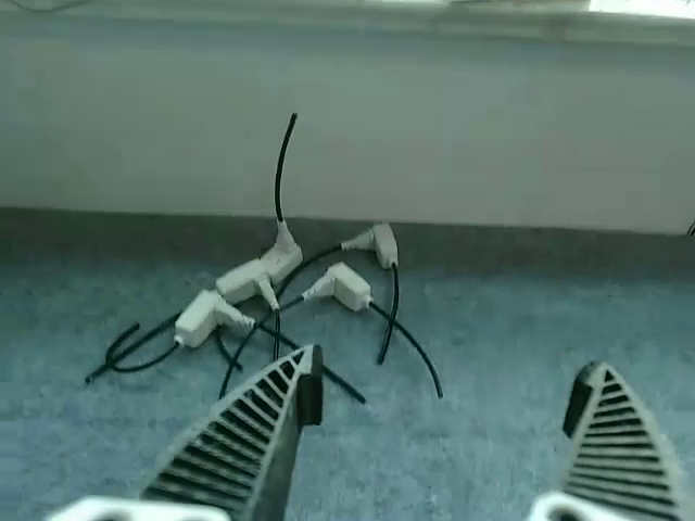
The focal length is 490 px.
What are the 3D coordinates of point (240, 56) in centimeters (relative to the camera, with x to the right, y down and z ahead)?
(-11.7, -20.0, 48.0)

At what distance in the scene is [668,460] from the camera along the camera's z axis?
3.33 inches

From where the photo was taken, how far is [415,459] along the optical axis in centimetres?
36.3

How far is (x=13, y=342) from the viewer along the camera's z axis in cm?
43.7

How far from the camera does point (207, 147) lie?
0.544 meters

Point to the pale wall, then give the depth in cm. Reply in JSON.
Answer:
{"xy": [489, 130], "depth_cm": 53.0}

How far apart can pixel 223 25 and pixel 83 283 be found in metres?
0.290

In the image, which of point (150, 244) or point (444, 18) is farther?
point (150, 244)

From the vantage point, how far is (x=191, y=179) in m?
0.572

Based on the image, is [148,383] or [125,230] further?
[125,230]

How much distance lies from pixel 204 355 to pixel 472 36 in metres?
0.379

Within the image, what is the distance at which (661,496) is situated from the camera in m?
0.079

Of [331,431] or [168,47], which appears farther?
[168,47]

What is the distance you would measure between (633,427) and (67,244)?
594 millimetres

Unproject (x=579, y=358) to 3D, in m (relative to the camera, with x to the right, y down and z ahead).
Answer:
(0.198, 0.088, 0.445)

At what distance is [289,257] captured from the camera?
513mm

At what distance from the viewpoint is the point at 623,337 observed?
0.468 m

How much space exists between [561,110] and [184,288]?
0.432 m
